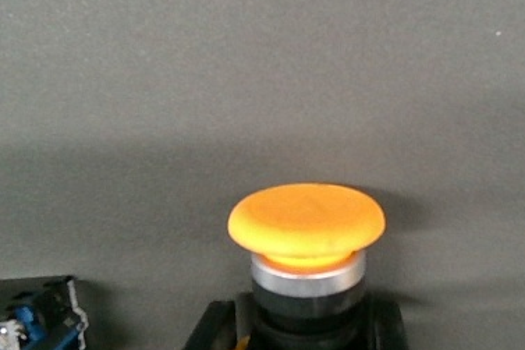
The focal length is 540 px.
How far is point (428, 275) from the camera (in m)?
0.158
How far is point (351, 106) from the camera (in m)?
0.150
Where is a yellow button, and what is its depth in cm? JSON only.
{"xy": [305, 226], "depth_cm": 13.2}
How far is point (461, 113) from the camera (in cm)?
14.8
